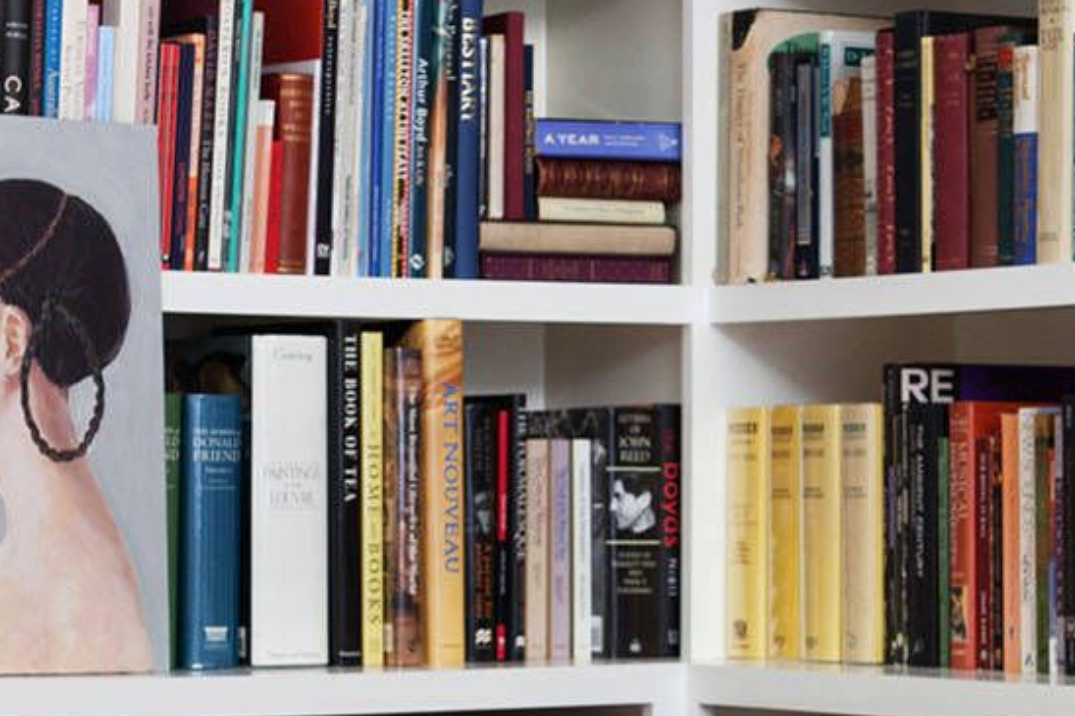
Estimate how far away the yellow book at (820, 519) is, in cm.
393.6
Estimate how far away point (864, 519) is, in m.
3.877
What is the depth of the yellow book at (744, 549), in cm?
407.0
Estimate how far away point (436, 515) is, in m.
3.928
